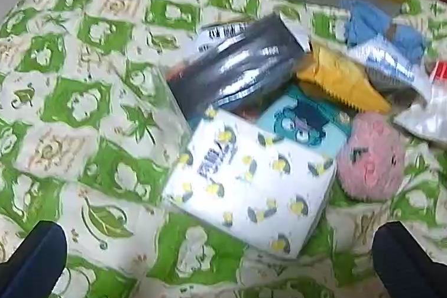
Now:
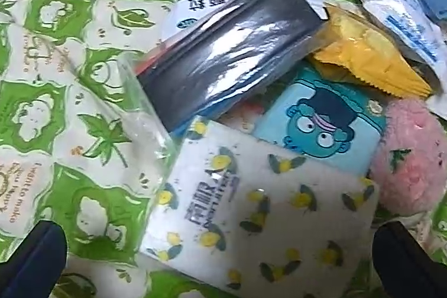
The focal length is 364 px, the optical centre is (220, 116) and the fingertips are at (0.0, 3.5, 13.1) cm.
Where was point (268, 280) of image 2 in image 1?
[252, 221]
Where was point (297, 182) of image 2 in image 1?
[277, 152]
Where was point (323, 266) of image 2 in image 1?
[293, 214]
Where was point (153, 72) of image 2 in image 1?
[178, 79]
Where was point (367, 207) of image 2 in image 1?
[326, 175]
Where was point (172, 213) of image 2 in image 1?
[188, 169]
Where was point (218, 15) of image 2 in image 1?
[229, 42]
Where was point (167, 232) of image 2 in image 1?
[183, 183]
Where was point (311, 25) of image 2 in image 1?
[295, 51]
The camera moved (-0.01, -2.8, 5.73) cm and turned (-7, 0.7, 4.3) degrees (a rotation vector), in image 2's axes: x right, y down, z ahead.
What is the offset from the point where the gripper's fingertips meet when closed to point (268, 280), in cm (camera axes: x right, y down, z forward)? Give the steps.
Match in image 1: (252, 221)
Lens distortion: too large to triangulate
Depth ≈ 11.5 cm
Right of the camera ≈ 1.6 cm
Down from the camera ≈ 5.6 cm
From the fingertips = (right, down, depth) − fingertips = (1.6, 5.6, 11.5) − (0.0, 3.5, 13.1) = (1.6, 2.1, -1.6) cm
Between the fingers? maybe
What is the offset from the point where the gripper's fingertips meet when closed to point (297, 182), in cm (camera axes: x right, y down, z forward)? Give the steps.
Match in image 1: (277, 152)
Lens distortion: small
With the camera's turn undone = (277, 152) rotated by (7, -0.7, -4.3) degrees = (273, 103)
Shift in y = 103 − 182 = -79 px
Pixels from centre = 103 − 116 = -13 px
Depth = (focal length × move down − pixels from centre × move ahead) ÷ shift = (364 × (-2.8) − (-13) × 5.73) ÷ (-79) = (-1019.2 − (-74.49)) ÷ (-79) = -944.71 ÷ (-79) = 12.0 cm
Right of the camera = (x − centre x) × depth ÷ focal length = (297 − 220) × 12.0 ÷ 364 = 2.5 cm
Down from the camera = (y − centre y) × depth ÷ focal length = (182 − 116) × 12.0 ÷ 364 = 2.2 cm
From the fingertips = (right, down, depth) − fingertips = (2.5, 2.2, 12.0) − (0.0, 3.5, 13.1) = (2.5, -1.3, -1.1) cm
Between the fingers? maybe
